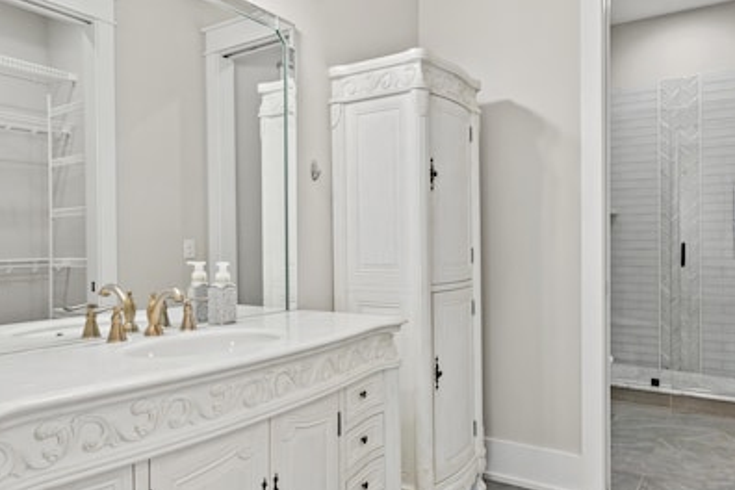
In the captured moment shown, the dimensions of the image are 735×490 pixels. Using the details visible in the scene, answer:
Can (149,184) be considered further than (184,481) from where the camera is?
Yes

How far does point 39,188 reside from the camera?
1.45 m

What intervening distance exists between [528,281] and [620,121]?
232 cm

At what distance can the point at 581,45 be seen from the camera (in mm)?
2362

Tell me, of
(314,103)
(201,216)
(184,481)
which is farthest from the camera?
(314,103)

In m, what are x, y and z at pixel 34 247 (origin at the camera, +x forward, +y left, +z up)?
(1.45, 0.80, -0.01)

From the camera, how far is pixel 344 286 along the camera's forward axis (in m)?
2.27

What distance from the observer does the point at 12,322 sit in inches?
55.5

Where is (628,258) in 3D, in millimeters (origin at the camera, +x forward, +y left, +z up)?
(4119, -2035, -108)

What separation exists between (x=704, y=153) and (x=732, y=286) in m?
0.98

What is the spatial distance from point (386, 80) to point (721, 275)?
3066 millimetres

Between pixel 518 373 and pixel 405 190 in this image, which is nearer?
pixel 405 190

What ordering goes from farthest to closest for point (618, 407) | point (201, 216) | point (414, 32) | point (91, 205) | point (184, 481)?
point (618, 407) > point (414, 32) > point (201, 216) > point (91, 205) > point (184, 481)

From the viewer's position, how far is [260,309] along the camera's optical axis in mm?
2050

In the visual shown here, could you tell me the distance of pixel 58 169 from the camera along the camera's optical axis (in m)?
1.49

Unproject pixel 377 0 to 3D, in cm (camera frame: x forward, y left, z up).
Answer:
(260, -6, 114)

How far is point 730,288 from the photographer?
371cm

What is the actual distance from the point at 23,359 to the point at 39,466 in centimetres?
45

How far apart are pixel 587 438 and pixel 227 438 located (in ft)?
5.71

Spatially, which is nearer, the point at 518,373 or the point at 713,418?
the point at 518,373

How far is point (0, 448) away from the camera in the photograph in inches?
35.7

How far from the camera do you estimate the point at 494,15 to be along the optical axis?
2.63 metres

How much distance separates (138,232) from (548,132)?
1.76 metres
